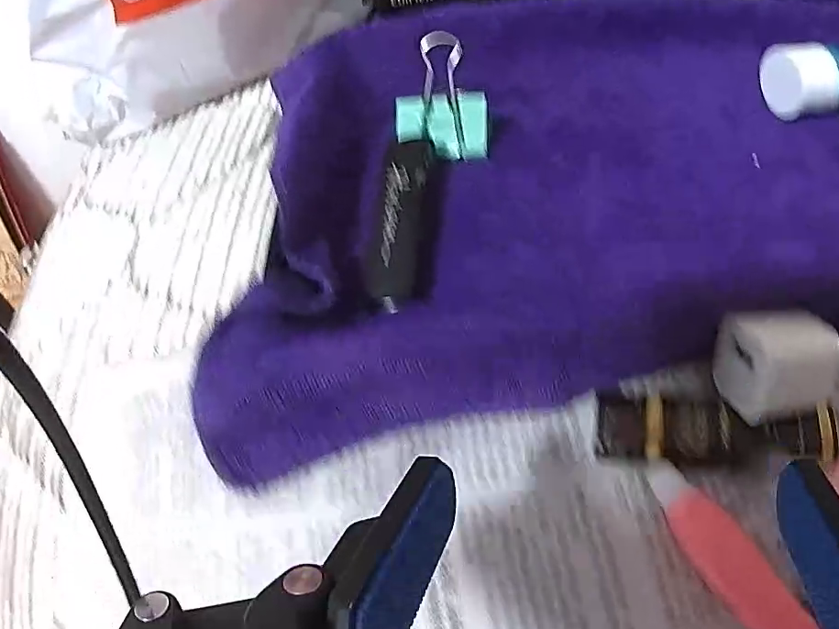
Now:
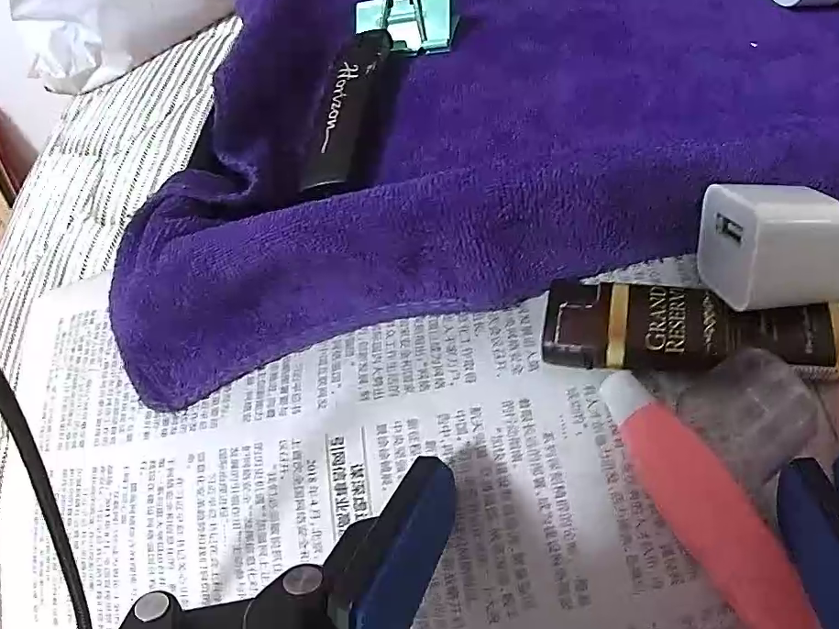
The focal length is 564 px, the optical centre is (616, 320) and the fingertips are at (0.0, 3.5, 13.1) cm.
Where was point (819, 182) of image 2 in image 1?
[813, 302]
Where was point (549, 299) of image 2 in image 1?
[596, 405]
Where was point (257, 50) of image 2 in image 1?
[309, 148]
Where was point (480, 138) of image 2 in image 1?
[524, 252]
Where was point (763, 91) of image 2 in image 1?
[765, 205]
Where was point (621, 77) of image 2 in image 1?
[643, 190]
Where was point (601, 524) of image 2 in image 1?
[644, 581]
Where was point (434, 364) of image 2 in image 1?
[500, 455]
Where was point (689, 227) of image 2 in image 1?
[706, 344]
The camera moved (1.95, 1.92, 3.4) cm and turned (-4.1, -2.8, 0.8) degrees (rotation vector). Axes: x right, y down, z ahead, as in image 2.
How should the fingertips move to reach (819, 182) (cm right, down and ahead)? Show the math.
Same point in image 1: (813, 302)
Lens distortion: too large to triangulate
Estimated depth ~ 13.8 cm
Right of the camera ~ 5.3 cm
Down from the camera ~ -3.6 cm
From the fingertips = (right, down, depth) - fingertips = (5.3, -3.6, 13.8) - (0.0, 3.5, 13.1) = (5.3, -7.1, 0.7) cm
Between the fingers? no
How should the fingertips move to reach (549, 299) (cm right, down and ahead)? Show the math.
Same point in image 1: (596, 405)
Lens distortion: small
With the camera's turn undone = (596, 405) rotated by (4.1, 2.8, -0.8) degrees = (625, 364)
Shift in x = 625 - 549 = 76 px
Pixels from centre = 625 - 616 = 9 px
Depth = (focal length * move right - pixels from centre * move ahead) / shift = (564 * 1.95 - 9 * 3.4) / 76 = (1099.8 - 30.6) / 76 = 1069.2 / 76 = 14.1 cm
Right of the camera = (x - centre x) * depth / focal length = (549 - 616) * 14.1 / 564 = -1.7 cm
Down from the camera = (y - centre y) * depth / focal length = (299 - 320) * 14.1 / 564 = -0.5 cm
From the fingertips = (right, down, depth) - fingertips = (-1.7, -0.5, 14.1) - (0.0, 3.5, 13.1) = (-1.7, -4.0, 1.0) cm
Between the fingers? no
